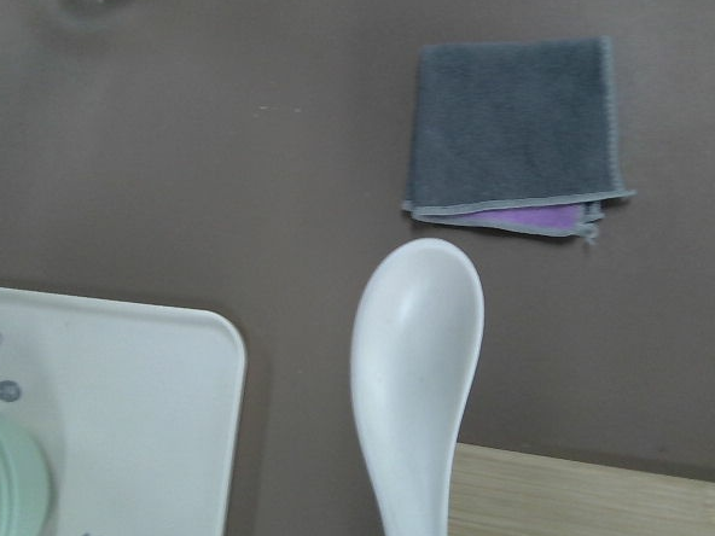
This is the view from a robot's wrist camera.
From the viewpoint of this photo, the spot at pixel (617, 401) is 323 mm away.
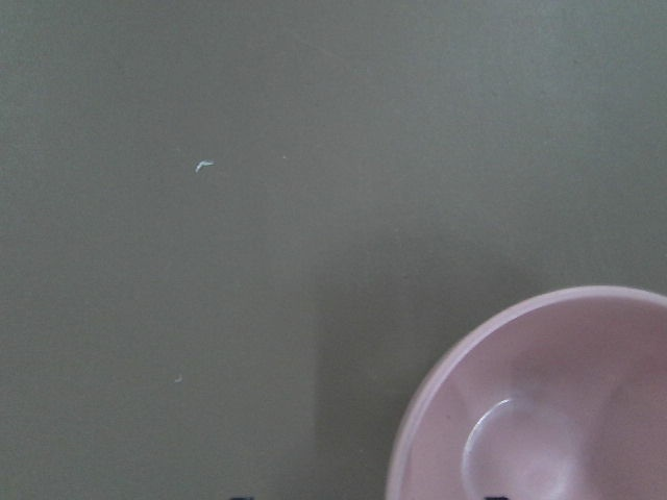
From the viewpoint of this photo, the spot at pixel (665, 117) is 224 mm away.
